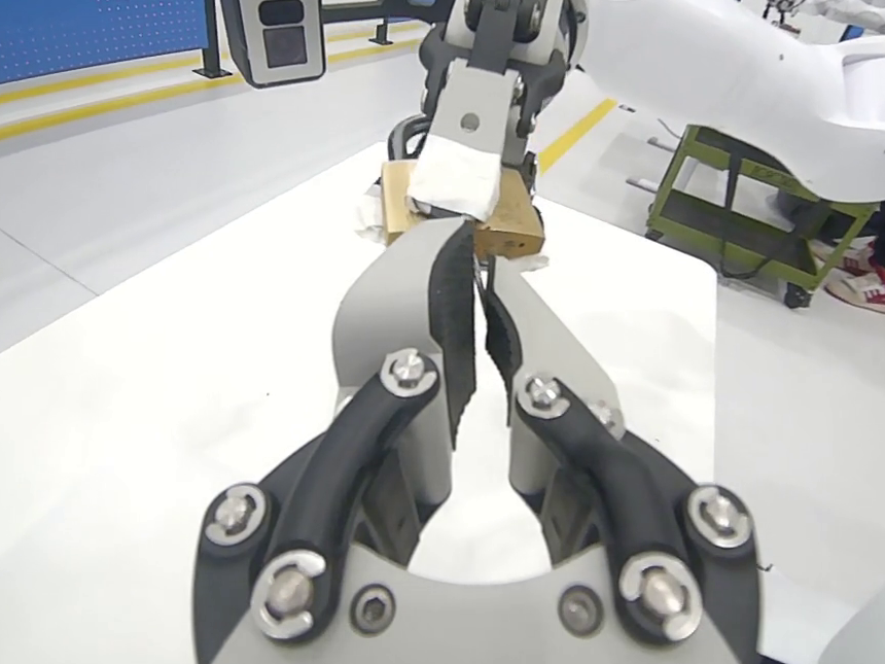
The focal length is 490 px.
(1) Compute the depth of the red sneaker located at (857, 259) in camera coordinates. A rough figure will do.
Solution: roughly 2026 millimeters
